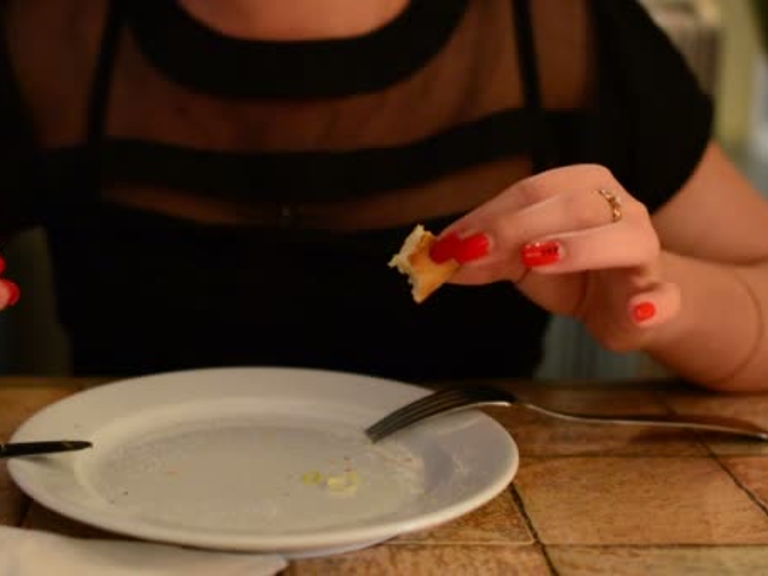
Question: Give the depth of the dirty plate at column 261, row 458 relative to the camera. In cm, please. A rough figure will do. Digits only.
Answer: 87

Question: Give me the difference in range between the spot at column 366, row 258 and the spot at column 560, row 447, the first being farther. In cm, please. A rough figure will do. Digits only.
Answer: 23

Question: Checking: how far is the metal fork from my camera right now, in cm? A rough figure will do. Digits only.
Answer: 91

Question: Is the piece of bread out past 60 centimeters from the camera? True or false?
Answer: true

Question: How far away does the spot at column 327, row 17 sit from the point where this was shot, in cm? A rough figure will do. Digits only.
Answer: 115

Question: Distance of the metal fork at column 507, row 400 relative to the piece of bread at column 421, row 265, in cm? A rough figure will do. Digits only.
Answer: 9

